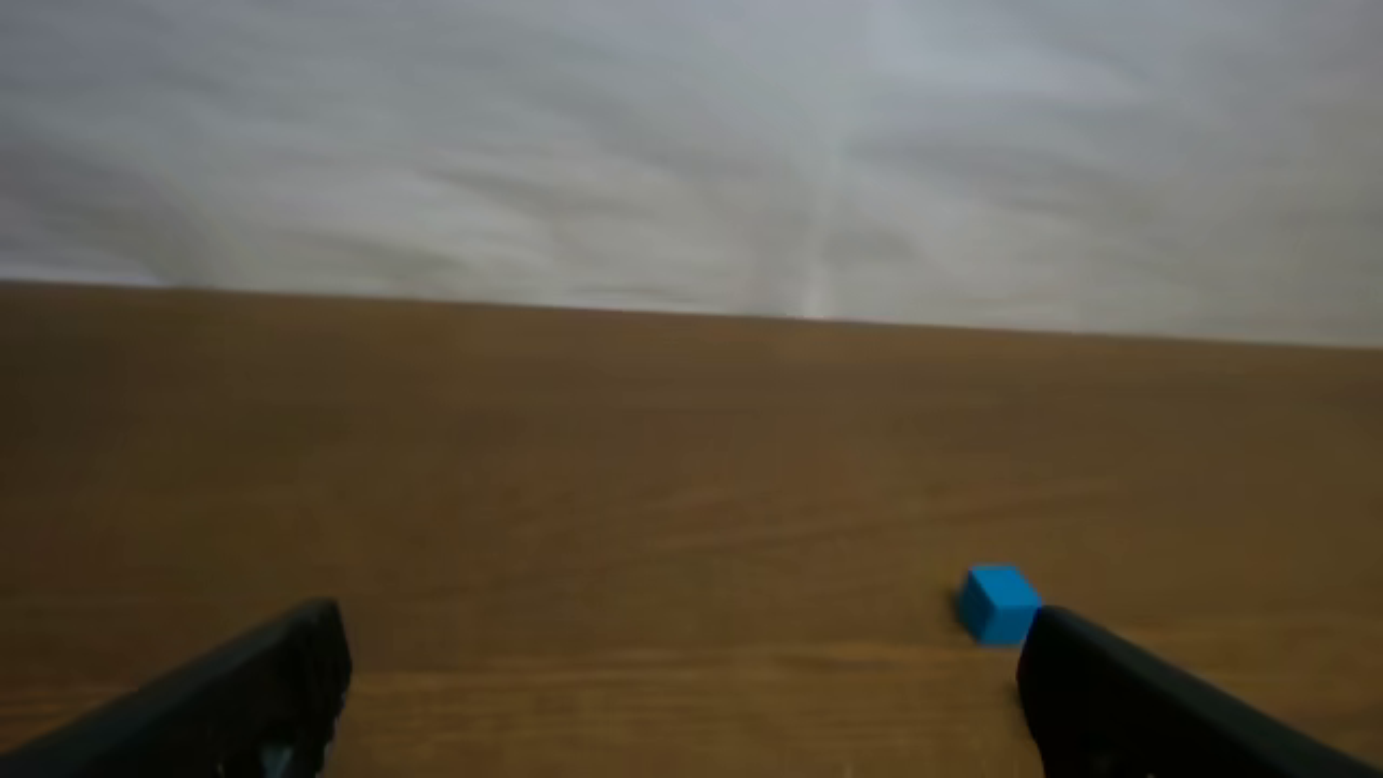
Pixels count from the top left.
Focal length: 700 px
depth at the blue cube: 33 centimetres
